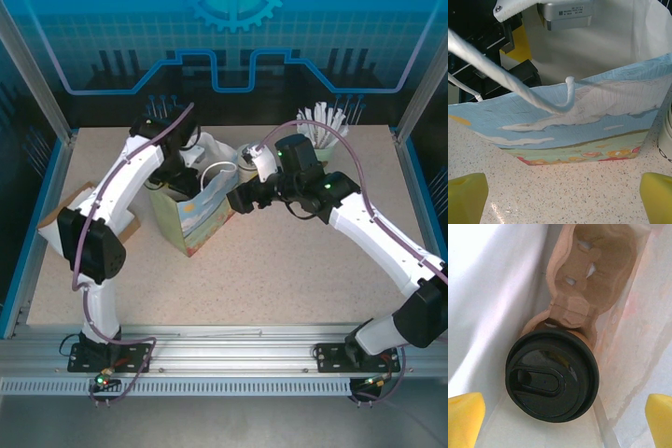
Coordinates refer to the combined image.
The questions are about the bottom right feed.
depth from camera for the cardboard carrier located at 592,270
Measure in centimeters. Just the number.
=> 24.2
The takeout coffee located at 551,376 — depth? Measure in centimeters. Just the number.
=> 15.3
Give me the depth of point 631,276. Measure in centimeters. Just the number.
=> 21.2
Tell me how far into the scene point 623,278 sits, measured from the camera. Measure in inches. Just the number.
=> 8.6
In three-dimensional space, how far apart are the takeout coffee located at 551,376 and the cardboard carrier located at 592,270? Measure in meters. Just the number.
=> 0.158
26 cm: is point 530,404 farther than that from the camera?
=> nope
